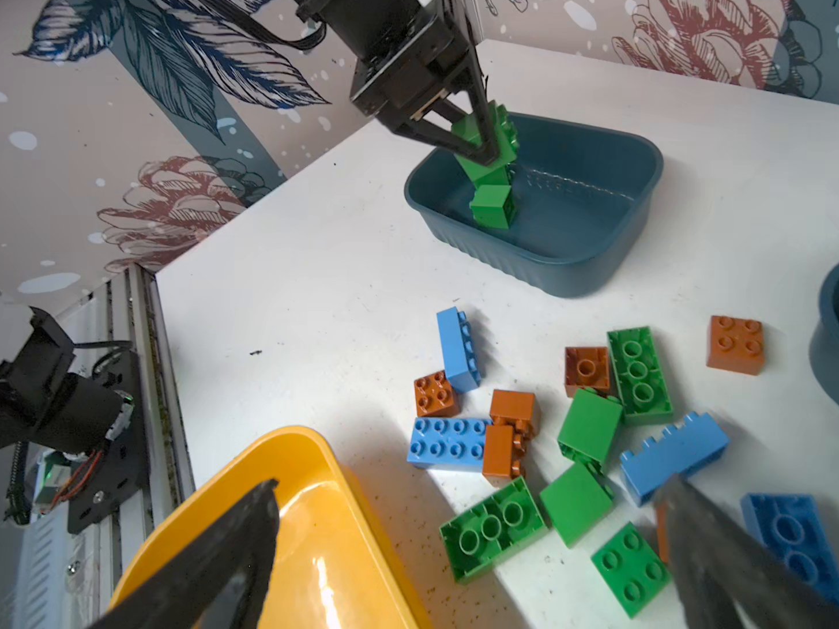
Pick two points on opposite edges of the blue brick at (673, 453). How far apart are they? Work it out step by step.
Physical span ≈ 6.6 cm
Edges: (625, 483), (718, 426)
Span in the image = √((718 - 625)² + (483 - 426)²) = 109 px
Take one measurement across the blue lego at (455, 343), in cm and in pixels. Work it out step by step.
Physical span ≈ 6.9 cm
Edges: (448, 309), (467, 392)
Span in the image = √((467 - 448)² + (392 - 309)²) = 85 px
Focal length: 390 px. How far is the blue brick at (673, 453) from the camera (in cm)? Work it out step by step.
Depth = focal length × physical span / span in the image = 390 × 6.6 / 109 = 23.6 cm
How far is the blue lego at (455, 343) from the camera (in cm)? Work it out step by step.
Depth = focal length × physical span / span in the image = 390 × 6.9 / 85 = 31.7 cm
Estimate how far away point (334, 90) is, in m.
0.713
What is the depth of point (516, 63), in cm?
67.2
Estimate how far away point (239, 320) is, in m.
0.478
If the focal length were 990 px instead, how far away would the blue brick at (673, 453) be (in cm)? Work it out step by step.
Depth = focal length × physical span / span in the image = 990 × 6.6 / 109 = 59.9 cm
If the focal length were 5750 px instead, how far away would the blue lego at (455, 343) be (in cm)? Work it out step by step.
Depth = focal length × physical span / span in the image = 5750 × 6.9 / 85 = 466.8 cm
